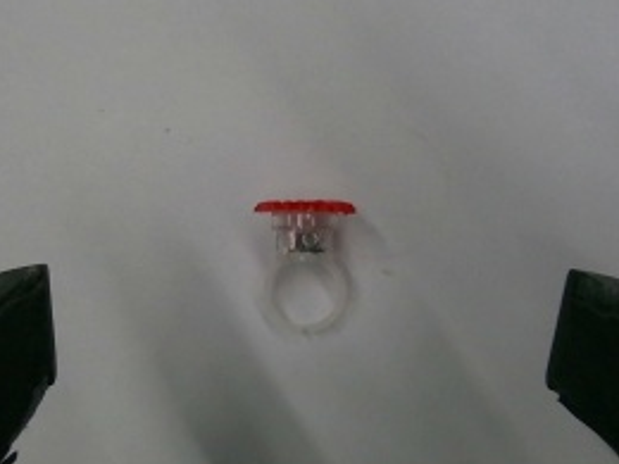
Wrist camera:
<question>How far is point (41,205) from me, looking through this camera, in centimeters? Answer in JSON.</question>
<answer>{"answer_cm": 14.0}</answer>
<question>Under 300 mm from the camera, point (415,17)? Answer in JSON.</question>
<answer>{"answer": true}</answer>
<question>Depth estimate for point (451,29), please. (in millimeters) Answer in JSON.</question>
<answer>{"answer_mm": 153}</answer>
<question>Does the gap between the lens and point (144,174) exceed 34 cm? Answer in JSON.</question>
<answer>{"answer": false}</answer>
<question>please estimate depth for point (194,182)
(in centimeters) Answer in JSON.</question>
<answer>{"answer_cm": 14.1}</answer>
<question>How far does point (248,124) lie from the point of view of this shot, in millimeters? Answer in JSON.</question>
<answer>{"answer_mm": 146}</answer>
